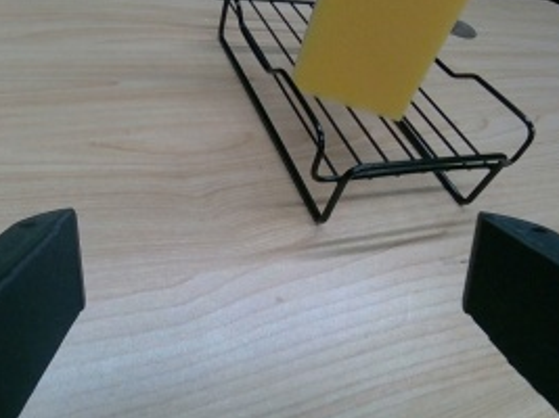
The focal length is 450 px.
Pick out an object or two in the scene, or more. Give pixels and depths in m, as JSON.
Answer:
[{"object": "rack", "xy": [373, 130], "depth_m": 0.331}]

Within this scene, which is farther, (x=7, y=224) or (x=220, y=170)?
(x=220, y=170)

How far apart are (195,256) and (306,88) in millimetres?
119

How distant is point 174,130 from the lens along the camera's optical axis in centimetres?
27.1

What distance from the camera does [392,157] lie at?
0.318 meters

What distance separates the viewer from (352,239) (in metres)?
0.255

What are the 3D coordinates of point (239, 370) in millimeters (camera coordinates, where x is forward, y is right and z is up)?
(188, -17, -68)

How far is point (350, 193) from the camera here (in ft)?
0.917

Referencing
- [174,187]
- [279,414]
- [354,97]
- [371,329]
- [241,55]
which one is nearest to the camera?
[279,414]

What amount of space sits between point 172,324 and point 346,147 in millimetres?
175

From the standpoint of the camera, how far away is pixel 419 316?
23.5cm

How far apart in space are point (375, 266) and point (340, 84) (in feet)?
0.341

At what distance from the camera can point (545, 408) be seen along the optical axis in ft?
0.727

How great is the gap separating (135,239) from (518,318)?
6.70 inches

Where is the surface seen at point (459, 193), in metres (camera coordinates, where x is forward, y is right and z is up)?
(0.304, 0.114, 0.010)

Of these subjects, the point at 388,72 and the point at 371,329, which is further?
the point at 388,72

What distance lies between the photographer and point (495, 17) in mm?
552

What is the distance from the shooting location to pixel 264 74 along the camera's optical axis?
33.9 cm
